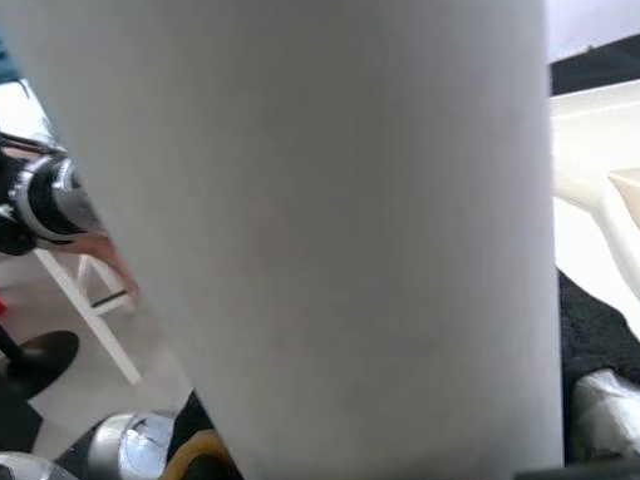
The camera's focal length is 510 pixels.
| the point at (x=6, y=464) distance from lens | 33 centimetres. |
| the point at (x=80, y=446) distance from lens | 37 centimetres. |
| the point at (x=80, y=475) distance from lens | 35 centimetres. |
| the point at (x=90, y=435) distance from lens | 37 centimetres. |
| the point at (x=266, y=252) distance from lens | 5 centimetres. |
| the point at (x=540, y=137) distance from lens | 5 centimetres. |
